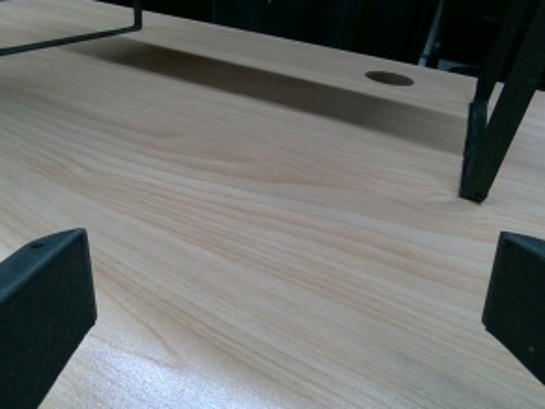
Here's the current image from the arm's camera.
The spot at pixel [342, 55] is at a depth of 633 mm.
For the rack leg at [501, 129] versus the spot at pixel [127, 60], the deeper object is the spot at pixel [127, 60].
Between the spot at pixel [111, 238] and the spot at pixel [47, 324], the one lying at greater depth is the spot at pixel [111, 238].
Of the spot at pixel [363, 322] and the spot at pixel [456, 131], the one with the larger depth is the spot at pixel [456, 131].
